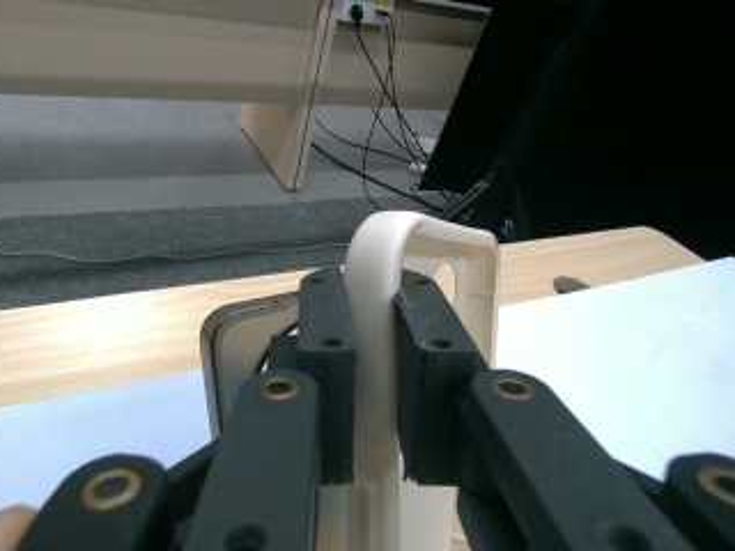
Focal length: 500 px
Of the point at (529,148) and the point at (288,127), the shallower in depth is the point at (529,148).
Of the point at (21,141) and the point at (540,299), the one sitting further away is the point at (21,141).
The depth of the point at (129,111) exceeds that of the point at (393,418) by 1.88 m.
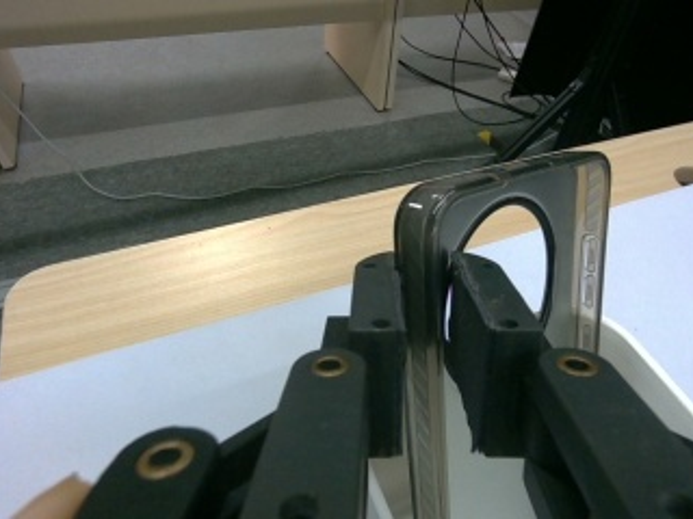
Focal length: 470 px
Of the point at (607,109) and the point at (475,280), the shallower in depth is the point at (475,280).
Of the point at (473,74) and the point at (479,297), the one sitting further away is the point at (473,74).
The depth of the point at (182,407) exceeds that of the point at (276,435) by 0.17 m.
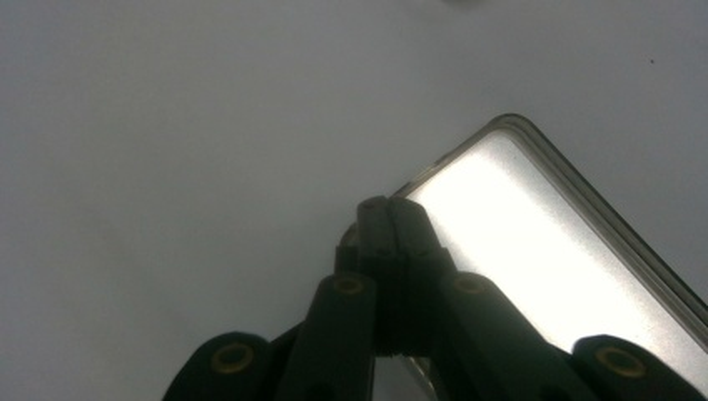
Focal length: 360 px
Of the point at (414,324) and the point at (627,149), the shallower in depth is the point at (414,324).
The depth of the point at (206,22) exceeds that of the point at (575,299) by 0.03 m.
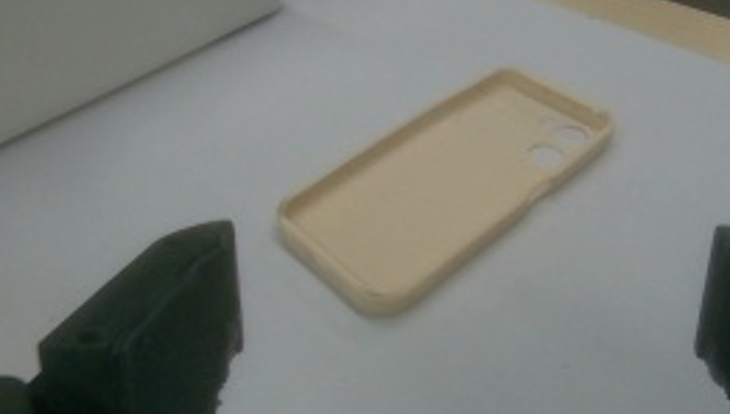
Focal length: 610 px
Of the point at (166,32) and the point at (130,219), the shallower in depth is the point at (130,219).
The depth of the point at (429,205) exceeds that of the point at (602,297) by 0.05 m.
